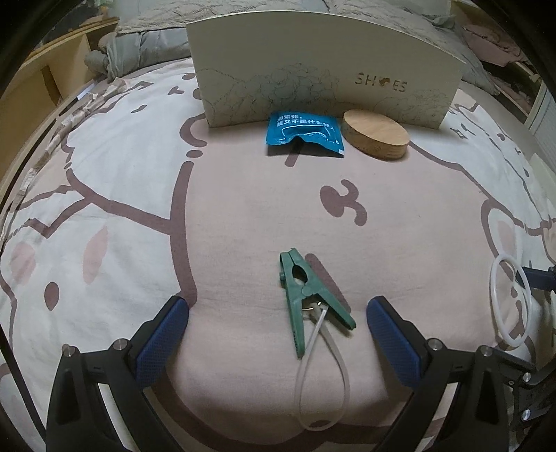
State how much farther from the camera the spot at pixel (148, 233) is than the green clothes peg at pixel (293, 308). (in centimeters) 2.8 centimeters.
Estimate the distance between the camera and the round wooden disc at pixel (376, 134). (in centimeters) 14.9 centimeters.
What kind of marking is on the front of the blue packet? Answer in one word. writing
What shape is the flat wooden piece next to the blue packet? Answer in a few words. a round disc
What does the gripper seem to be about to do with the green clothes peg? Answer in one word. grasp
